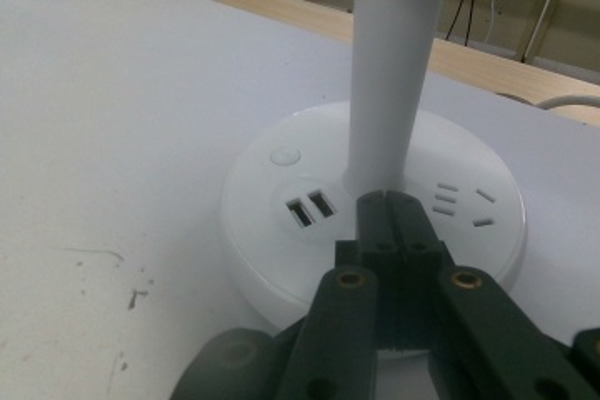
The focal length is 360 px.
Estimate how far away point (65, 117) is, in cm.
20.7
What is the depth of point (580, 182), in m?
0.188
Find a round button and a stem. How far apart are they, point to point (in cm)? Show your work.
Round button: at (284, 155), depth ≈ 14.7 cm
Stem: at (392, 82), depth ≈ 9.9 cm
Offset in the image plane ≈ 4.1 cm
Depth offset = 14.7 − 9.9 = 4.8 cm
Distance = √(offset in the image plane² + depth offset²) = √(4.1² + 4.8²) = 6.3 cm
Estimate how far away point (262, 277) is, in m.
0.110
